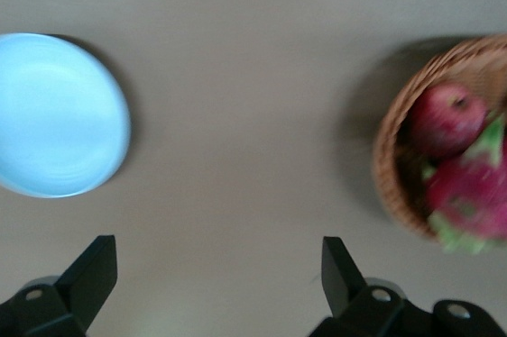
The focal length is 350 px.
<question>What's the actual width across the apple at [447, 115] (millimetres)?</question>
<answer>68 millimetres.</answer>
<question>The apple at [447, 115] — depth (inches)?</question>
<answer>13.7 inches.</answer>
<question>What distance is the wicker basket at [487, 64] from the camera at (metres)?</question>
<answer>0.379 metres.</answer>
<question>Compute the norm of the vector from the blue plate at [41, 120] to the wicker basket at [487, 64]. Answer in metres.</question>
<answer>0.517 metres.</answer>
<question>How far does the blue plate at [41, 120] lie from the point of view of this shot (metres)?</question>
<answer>0.420 metres.</answer>
